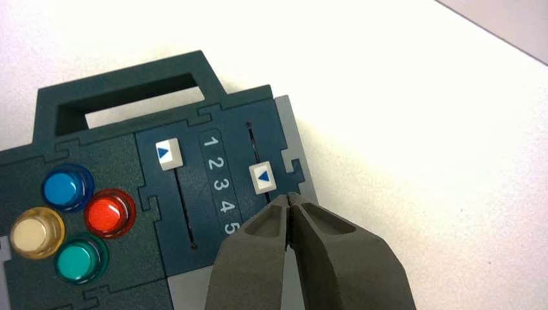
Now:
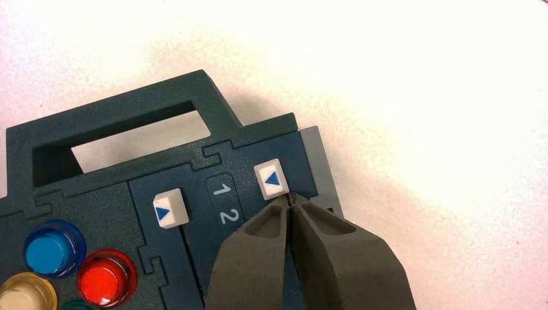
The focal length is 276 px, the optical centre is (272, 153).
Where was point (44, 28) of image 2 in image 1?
[66, 26]
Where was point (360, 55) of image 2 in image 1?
[328, 58]
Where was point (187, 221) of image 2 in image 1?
[181, 164]
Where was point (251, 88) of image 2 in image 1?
[238, 82]
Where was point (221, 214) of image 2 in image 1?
[210, 161]
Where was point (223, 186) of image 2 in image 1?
[212, 139]
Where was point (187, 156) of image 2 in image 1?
[184, 115]
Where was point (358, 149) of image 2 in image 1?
[327, 134]
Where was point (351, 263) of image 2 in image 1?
on the gripper
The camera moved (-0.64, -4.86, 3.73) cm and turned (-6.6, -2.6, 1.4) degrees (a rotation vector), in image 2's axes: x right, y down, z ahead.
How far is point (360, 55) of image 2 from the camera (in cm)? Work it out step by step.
In image 1: (328, 58)
Lens distortion: small
Without the rotation = (328, 58) rotated by (6.6, 2.6, -1.4) degrees = (341, 18)
Parallax in y = 18 - 55 = -37 px
Pixels from centre = 18 - 153 = -135 px
Depth = (focal length · move down - pixels from centre · move ahead) / parallax = (276 · (-4.86) - (-135) · 3.73) / (-37) = (-1341.36 - (-503.55)) / (-37) = -837.81 / (-37) = 22.6 cm
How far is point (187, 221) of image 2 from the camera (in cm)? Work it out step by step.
In image 1: (181, 164)
Lens distortion: small
Without the rotation = (181, 164) rotated by (6.6, 2.6, -1.4) degrees = (194, 134)
Parallax in y = 134 - 221 = -87 px
Pixels from centre = 134 - 153 = -19 px
Depth = (focal length · move down - pixels from centre · move ahead) / parallax = (276 · (-4.86) - (-19) · 3.73) / (-87) = (-1341.36 - (-70.87)) / (-87) = -1270.49 / (-87) = 14.6 cm
